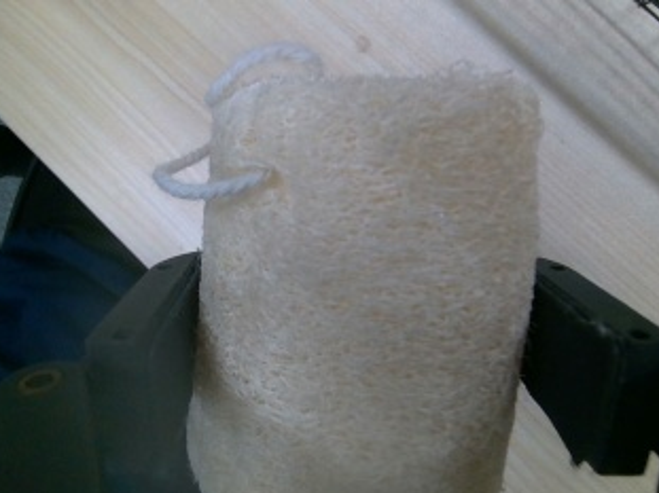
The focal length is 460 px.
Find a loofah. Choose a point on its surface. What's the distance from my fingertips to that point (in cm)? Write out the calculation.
Where the fingertips would meet: at (349, 280), depth ≈ 11.2 cm
Loofah: at (367, 257), depth ≈ 6.6 cm
Forward = object depth − fingertip depth = 6.6 − 11.2 = -4.6 cm
Right of the fingertips ≈ -0.1 cm
Down from the fingertips ≈ -0.6 cm
Straight-line distance = √(forward² + right² + down²) = √((-4.6)² + (-0.1)² + (-0.6)²) = 4.6 cm
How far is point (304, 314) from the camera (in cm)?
6.9
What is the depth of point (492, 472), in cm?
7.9
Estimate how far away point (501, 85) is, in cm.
6.3
